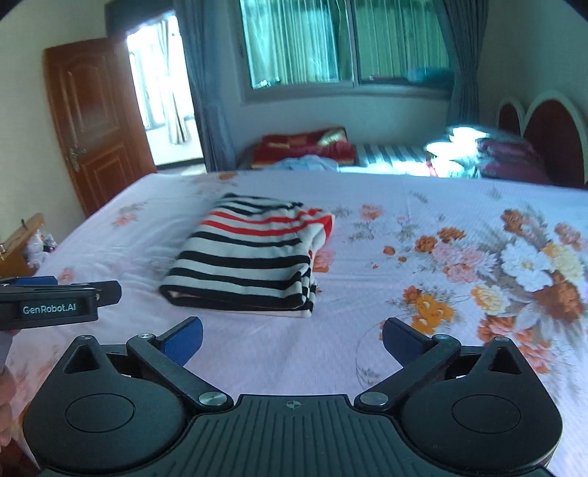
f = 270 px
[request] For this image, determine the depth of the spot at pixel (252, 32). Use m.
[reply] 1.62
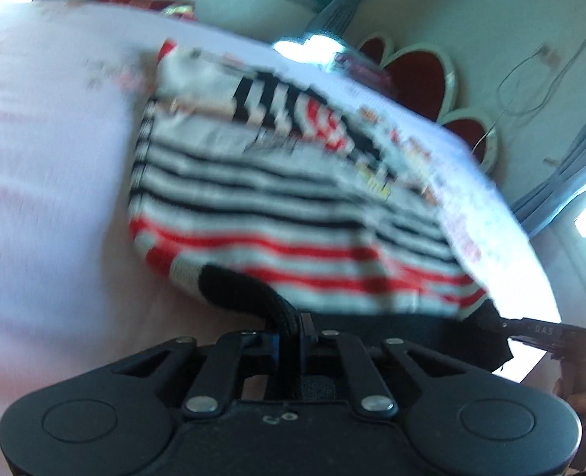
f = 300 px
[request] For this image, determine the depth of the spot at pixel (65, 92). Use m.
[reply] 0.22
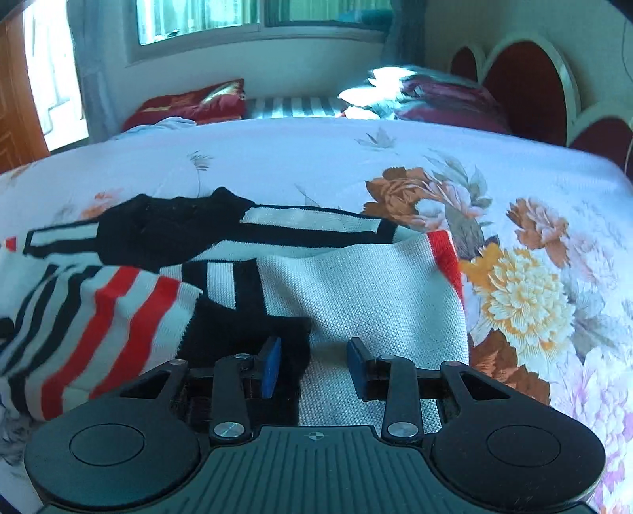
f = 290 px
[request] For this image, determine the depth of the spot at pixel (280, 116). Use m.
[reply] 1.26
